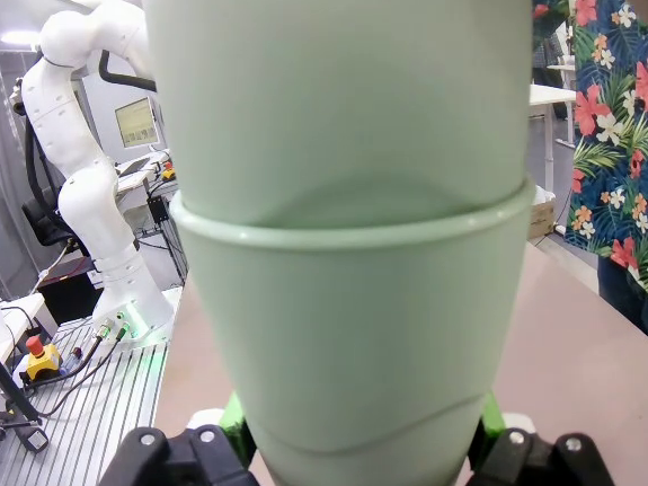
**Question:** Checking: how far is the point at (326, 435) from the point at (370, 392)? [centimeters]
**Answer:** 1.7 centimeters.

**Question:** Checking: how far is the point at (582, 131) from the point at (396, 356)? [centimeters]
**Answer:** 70.9 centimeters.

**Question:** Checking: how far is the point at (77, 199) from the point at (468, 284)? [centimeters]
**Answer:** 79.9 centimeters.

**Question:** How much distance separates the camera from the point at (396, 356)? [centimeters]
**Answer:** 6.6 centimeters.

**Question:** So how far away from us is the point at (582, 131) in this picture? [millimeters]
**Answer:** 583 millimeters.

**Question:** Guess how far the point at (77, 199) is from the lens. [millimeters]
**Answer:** 678 millimeters.

